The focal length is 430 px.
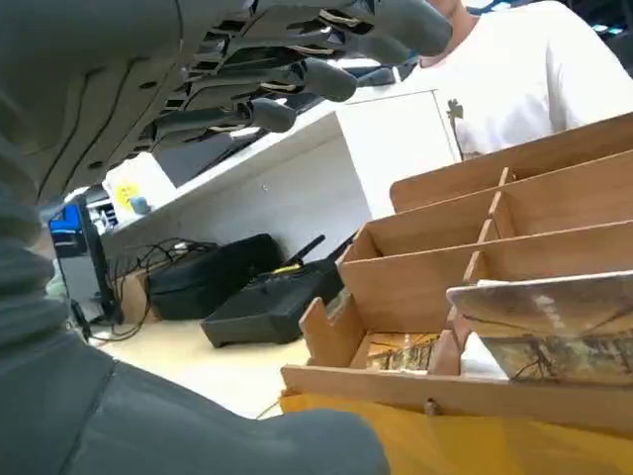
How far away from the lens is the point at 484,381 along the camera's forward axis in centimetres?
15.3

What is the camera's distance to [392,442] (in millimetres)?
191

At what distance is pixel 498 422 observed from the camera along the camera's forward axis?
15.1cm

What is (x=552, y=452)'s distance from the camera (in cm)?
14.1

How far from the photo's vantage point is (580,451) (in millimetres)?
134

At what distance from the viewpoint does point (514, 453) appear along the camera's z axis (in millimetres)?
151

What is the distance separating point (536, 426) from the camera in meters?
0.142

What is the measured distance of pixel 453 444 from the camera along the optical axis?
16.8 centimetres
